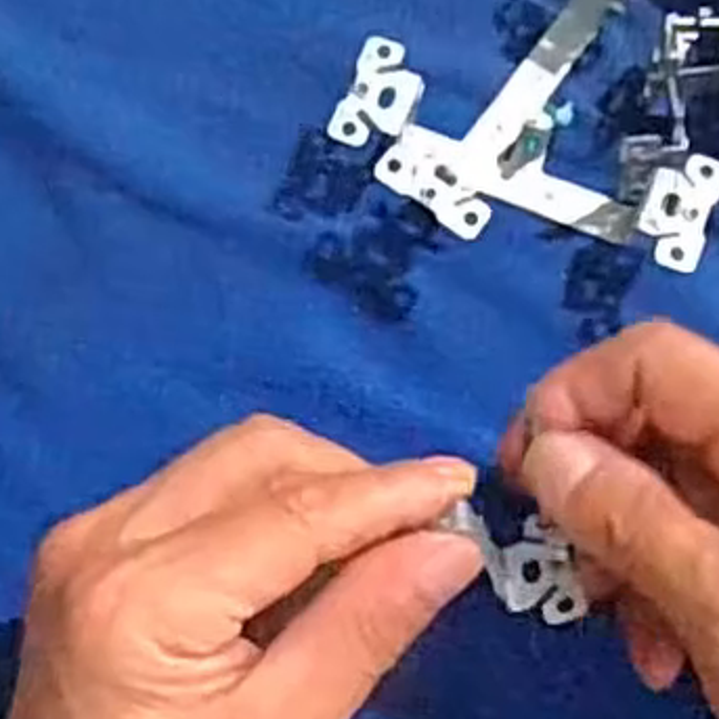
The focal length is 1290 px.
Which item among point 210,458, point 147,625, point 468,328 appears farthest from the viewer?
point 468,328

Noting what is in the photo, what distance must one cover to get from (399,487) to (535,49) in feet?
0.516

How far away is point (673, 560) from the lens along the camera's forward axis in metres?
0.282

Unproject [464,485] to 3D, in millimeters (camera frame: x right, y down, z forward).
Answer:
(25, 29, 306)

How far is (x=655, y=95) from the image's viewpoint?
15.00 inches

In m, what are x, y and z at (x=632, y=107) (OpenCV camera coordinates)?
(0.082, -0.076, 0.382)

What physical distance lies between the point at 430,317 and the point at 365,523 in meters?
0.096

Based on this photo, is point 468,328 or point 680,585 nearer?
point 680,585

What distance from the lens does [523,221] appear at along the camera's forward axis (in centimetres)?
37.6

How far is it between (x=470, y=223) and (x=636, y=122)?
0.072m

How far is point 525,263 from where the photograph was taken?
1.225ft

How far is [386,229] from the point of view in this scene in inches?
14.76

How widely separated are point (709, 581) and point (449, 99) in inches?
6.75

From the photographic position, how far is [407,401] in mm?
363

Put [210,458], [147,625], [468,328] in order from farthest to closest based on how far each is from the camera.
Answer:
1. [468,328]
2. [210,458]
3. [147,625]

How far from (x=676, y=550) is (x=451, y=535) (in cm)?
4.9

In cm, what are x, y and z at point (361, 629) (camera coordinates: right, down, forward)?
(0.1, 5.9, 28.9)

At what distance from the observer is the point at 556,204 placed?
0.376 meters

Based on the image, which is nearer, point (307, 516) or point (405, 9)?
point (307, 516)

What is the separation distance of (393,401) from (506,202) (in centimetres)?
6.8

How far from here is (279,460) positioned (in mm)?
299

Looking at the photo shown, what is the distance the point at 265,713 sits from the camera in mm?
279

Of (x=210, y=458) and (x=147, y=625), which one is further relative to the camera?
(x=210, y=458)
